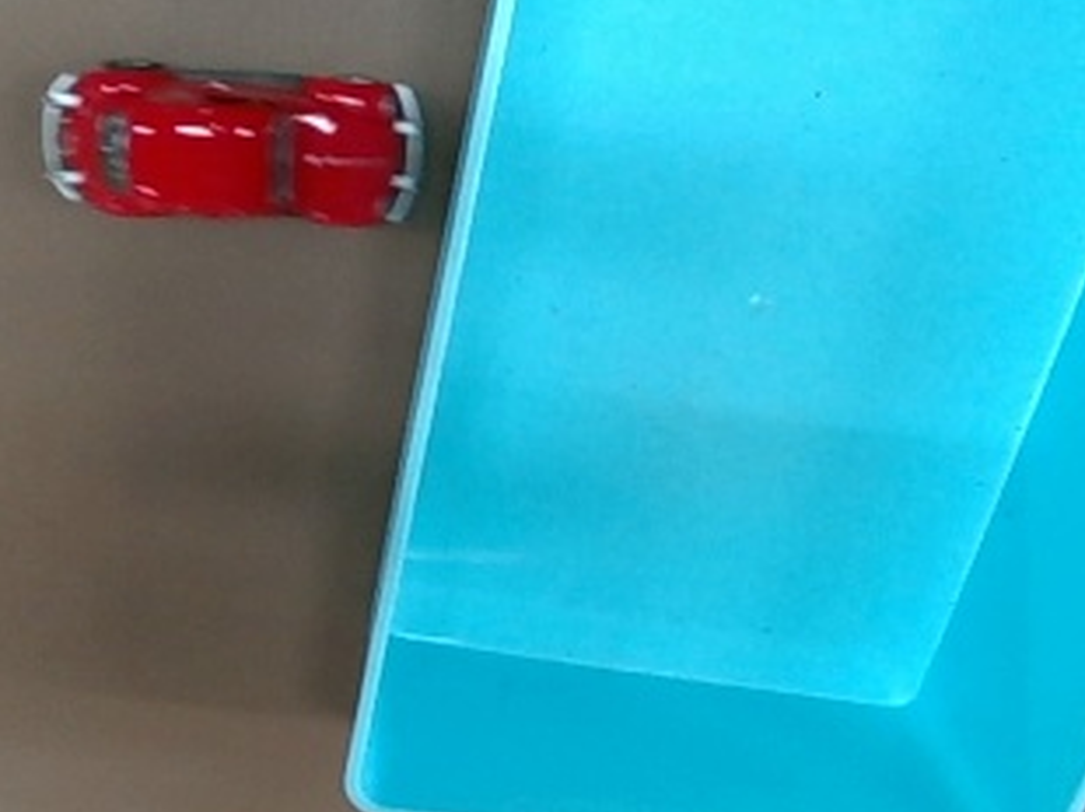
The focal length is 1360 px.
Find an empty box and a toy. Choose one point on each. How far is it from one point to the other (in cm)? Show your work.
Empty box: at (813, 218), depth ~ 45.4 cm
Toy: at (232, 148), depth ~ 40.7 cm
Offset in the image plane ~ 19.1 cm
Depth offset = 45.4 - 40.7 = 4.7 cm
Total distance = sqrt(offset in the image plane**2 + depth offset**2) = sqrt(19.1**2 + 4.7**2) = 19.7 cm
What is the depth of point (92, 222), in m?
0.450
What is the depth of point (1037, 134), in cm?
44.2
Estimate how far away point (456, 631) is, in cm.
52.5
